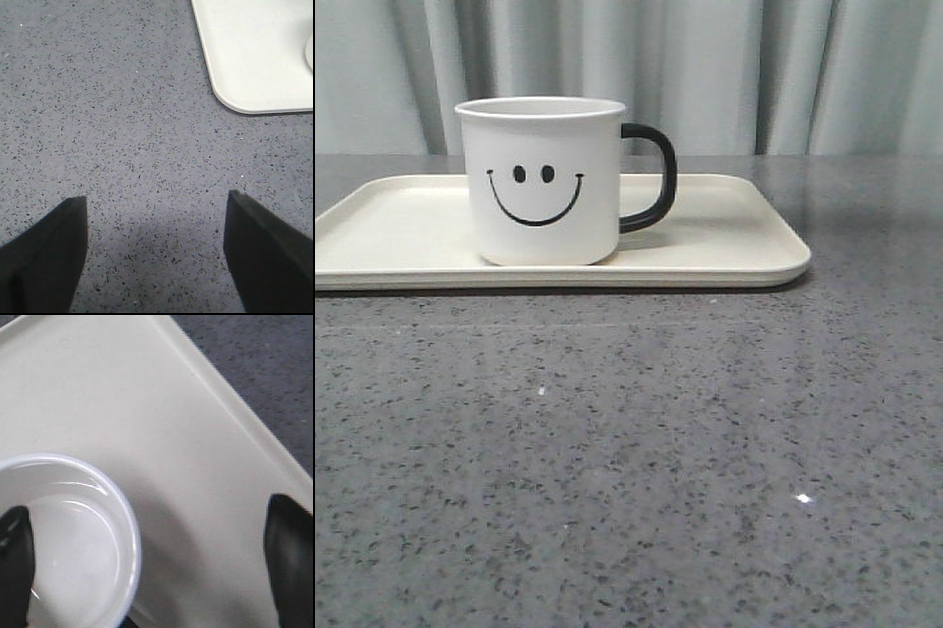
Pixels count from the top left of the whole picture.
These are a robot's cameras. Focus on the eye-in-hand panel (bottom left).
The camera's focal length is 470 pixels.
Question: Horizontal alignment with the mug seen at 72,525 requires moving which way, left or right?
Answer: Left, that's it.

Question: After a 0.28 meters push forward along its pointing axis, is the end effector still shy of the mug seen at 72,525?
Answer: nope

